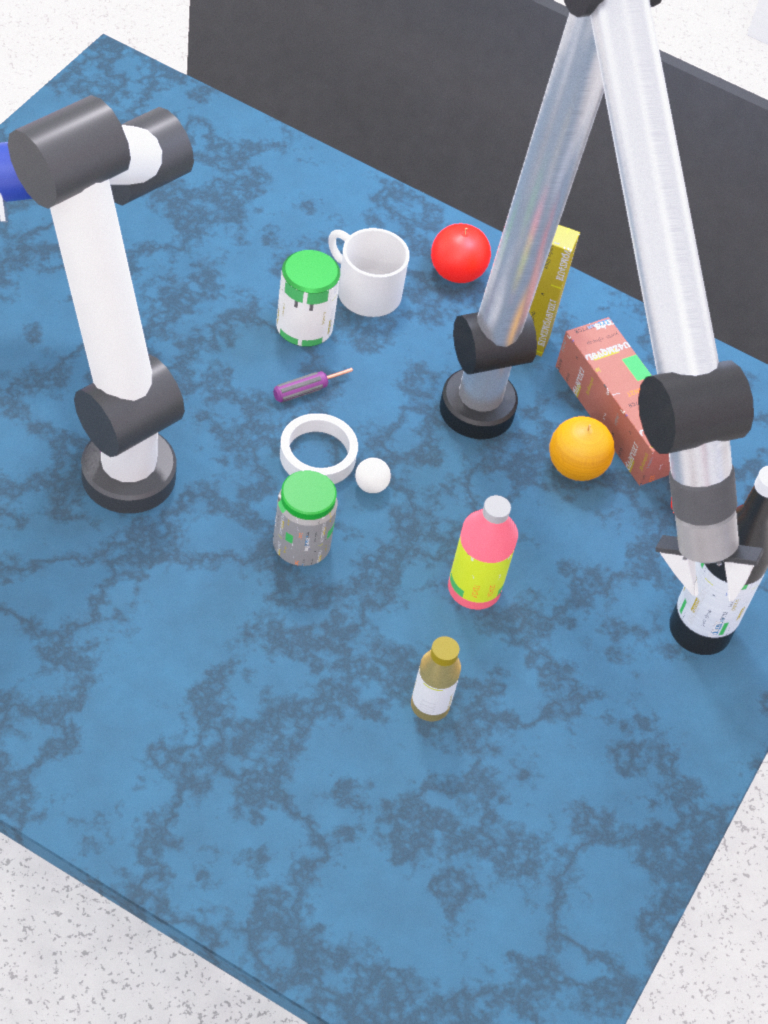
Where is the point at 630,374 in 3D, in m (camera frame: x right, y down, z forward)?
(0.312, -0.174, 2.314)

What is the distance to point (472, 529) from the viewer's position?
2.073m

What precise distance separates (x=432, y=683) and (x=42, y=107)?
42.88 inches

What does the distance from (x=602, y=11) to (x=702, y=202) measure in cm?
96.7

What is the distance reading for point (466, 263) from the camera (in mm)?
2417

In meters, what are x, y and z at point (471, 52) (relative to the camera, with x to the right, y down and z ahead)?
(0.128, -0.673, 2.678)

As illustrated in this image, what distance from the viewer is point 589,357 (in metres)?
2.323

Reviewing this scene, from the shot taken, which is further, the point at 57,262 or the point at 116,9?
the point at 116,9

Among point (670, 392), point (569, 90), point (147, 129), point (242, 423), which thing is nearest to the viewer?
point (670, 392)

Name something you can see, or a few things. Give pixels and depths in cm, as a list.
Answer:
- bottle (712, 607): 208.5 cm

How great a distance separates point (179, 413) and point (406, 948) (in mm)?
656

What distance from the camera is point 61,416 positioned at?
7.411 ft

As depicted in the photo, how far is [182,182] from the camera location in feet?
8.270

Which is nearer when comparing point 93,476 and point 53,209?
point 53,209

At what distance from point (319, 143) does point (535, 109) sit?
334mm

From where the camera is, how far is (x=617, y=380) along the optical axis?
2.306m

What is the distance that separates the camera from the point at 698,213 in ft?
8.740

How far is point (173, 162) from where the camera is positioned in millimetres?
2161
